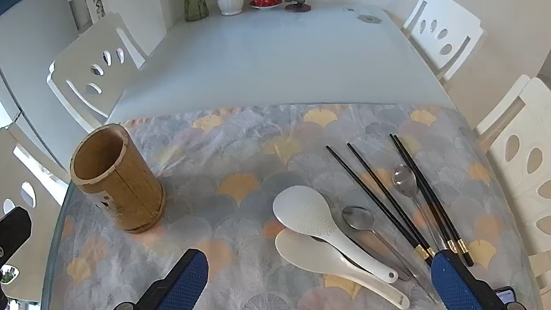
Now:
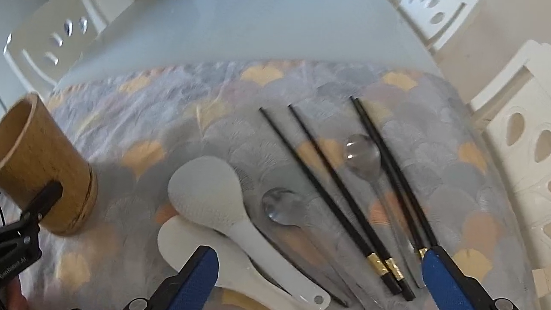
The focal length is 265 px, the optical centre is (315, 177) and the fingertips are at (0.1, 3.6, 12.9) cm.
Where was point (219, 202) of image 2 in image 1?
[316, 218]
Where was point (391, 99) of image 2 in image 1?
[418, 133]
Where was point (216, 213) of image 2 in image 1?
[315, 225]
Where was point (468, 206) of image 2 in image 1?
[478, 209]
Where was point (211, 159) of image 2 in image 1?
[303, 187]
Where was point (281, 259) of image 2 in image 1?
[363, 252]
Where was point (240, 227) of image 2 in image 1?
[333, 233]
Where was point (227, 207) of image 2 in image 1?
[323, 221]
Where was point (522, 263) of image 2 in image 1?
[518, 247]
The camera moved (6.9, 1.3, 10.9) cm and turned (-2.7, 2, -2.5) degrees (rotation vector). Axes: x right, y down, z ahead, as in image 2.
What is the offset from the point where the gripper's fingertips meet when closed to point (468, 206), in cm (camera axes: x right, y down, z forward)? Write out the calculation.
In image 1: (478, 209)
Lens distortion: too large to triangulate
Depth by eye ≈ 24.9 cm
Right of the camera ≈ 16.4 cm
Down from the camera ≈ 3.1 cm
Offset = (right, down, depth) - fingertips = (16.4, 3.1, 24.9) - (0.1, 3.6, 12.9) = (16.3, -0.5, 12.0) cm
If I closed now, would that point be between the fingertips? no
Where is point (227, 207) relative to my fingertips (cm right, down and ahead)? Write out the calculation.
In image 1: (323, 221)
Lens distortion: small
Corrected for the turn = (323, 221) rotated by (2.7, -2, 2.5) degrees = (312, 208)
Shift in x = 312 - 227 = 85 px
Pixels from centre = 312 - 315 = -3 px
Depth = (focal length * move right - pixels from centre * move ahead) / shift = (265 * 6.9 - (-3) * 10.9) / 85 = (1828.5 - (-32.7)) / 85 = 1861.2 / 85 = 21.9 cm
Right of the camera ≈ -7.6 cm
Down from the camera ≈ 2.6 cm
Offset = (right, down, depth) - fingertips = (-7.6, 2.6, 21.9) - (0.1, 3.6, 12.9) = (-7.7, -1.0, 9.0) cm
If I closed now, would that point be between the fingertips? no
